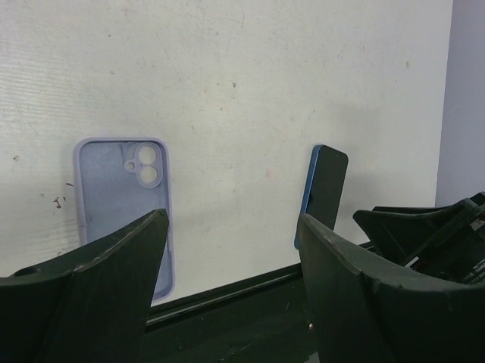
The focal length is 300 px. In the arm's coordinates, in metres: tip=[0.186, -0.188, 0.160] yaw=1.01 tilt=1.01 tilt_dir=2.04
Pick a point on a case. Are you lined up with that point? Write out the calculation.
Case: at (121, 200)
Spot straight below the gripper: (134, 194)
Error right in the image ≈ -0.010 m
Error up in the image ≈ -0.004 m
Image right, in the arm's axes = (cos(yaw), sin(yaw)) = (cos(1.01), sin(1.01)) = (0.532, 0.847)
Image up, in the arm's axes = (-sin(yaw), cos(yaw)) = (-0.847, 0.532)
Move = error right × image right + error up × image up = -0.010 × (0.532, 0.847) + (-0.004) × (-0.847, 0.532) = (-0.002, -0.011) m
New position = tip + move = (0.186, -0.188) + (-0.002, -0.011) = (0.184, -0.199) m
Length of the move = √((-0.002)² + (-0.011)²) = 0.011 m
Lined up (within 0.02 m)? 0.011 < 0.02, so yes
